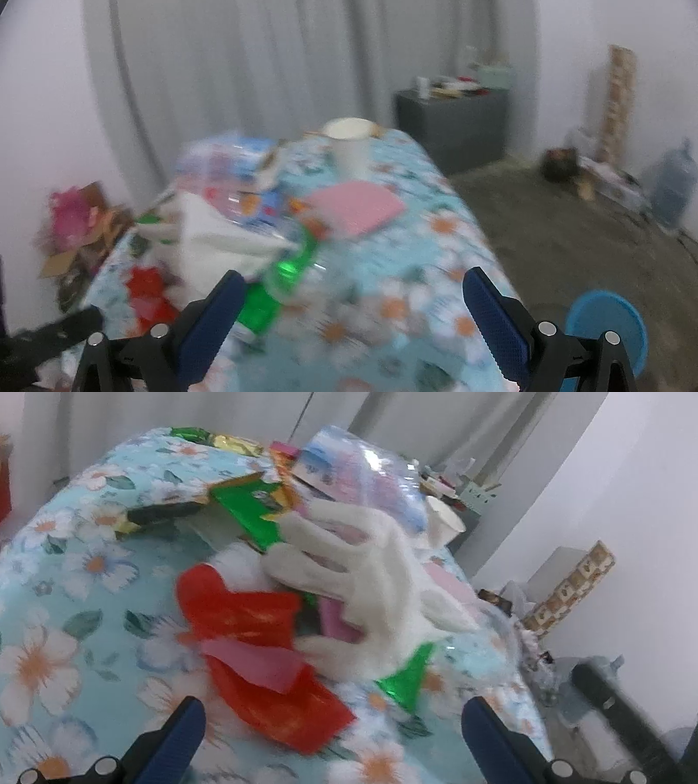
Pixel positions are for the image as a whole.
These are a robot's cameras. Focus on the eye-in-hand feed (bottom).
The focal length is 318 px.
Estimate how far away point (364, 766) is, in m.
0.187
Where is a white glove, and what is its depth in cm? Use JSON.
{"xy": [361, 577], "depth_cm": 21.0}
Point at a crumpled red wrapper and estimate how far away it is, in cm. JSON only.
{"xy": [252, 629], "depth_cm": 18.9}
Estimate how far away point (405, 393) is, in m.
0.986
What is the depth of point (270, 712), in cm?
17.7
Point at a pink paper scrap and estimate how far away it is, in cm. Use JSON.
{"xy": [257, 667], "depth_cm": 17.8}
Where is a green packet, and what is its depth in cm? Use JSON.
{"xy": [252, 510], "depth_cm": 21.0}
